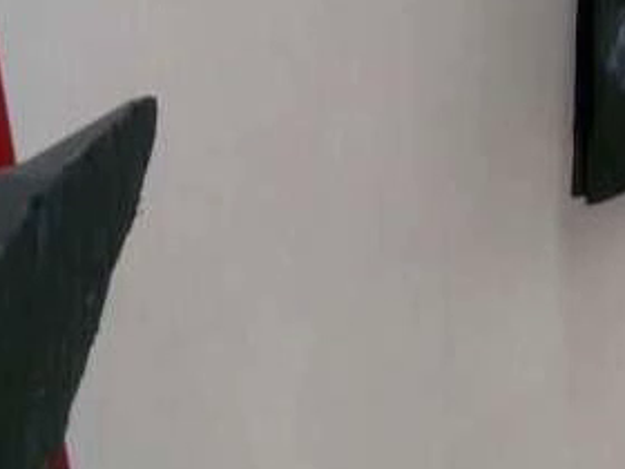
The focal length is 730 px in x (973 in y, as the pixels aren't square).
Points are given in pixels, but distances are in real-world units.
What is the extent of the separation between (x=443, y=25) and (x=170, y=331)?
29.0cm

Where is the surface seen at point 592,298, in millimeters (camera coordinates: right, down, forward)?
(230, 39, 582)

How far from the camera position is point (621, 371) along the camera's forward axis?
0.60 metres

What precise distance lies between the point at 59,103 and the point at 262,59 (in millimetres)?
157

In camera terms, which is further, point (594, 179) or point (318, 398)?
point (318, 398)

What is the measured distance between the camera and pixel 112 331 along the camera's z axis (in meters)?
0.62

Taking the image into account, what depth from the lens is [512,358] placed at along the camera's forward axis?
60.5 centimetres

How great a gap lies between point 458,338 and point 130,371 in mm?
274

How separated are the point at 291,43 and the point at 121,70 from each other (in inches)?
5.05

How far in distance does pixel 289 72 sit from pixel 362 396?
0.22m

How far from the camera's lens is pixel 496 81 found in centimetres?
53.0

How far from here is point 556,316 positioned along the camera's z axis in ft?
1.93

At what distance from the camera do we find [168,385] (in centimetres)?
63.6

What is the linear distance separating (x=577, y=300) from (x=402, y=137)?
0.18 meters

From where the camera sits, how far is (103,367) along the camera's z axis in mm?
632

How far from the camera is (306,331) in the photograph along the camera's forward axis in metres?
0.61

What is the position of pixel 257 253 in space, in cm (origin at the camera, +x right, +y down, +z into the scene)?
(-4.1, 1.0, 59.0)

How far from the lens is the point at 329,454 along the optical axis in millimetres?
647

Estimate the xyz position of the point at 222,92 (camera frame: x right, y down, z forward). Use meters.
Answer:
(-0.066, -0.080, 0.549)
